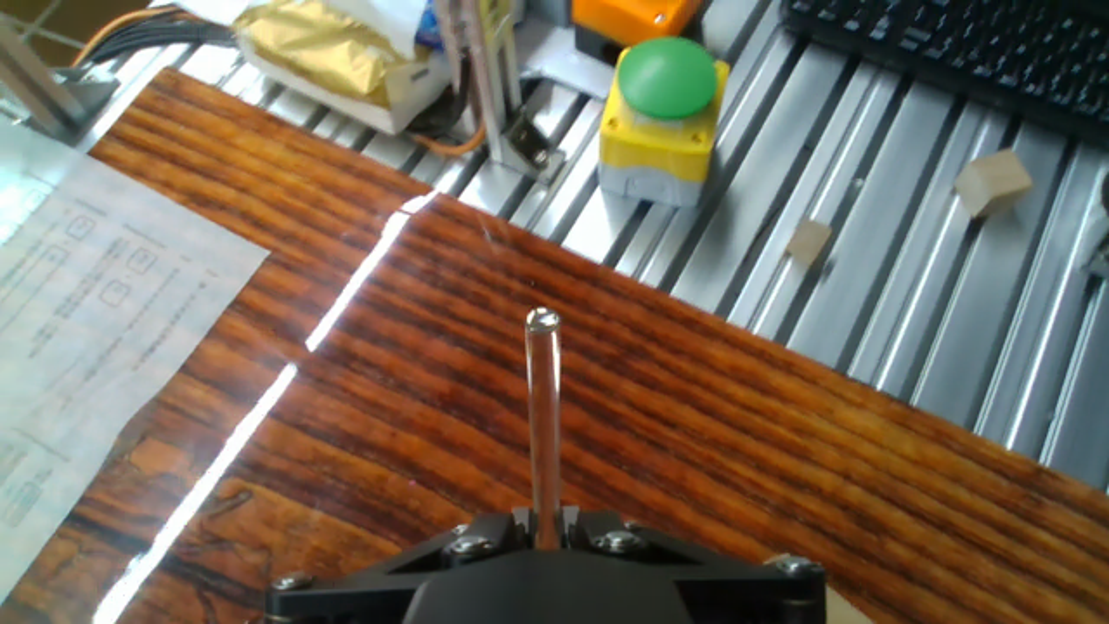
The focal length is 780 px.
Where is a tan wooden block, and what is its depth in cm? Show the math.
Location: (995, 181)
Edges: (983, 158), (1004, 210)
Span in pixels = sqrt((1004 - 983)^2 + (210 - 158)^2) = 56 px
Physical span: about 3.6 cm
Distance = focal length * physical span / span in pixels = 780 * 3.6 / 56 = 50.1 cm
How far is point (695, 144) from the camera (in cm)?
46.5
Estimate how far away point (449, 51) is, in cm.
46.0
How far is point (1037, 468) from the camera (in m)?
0.449
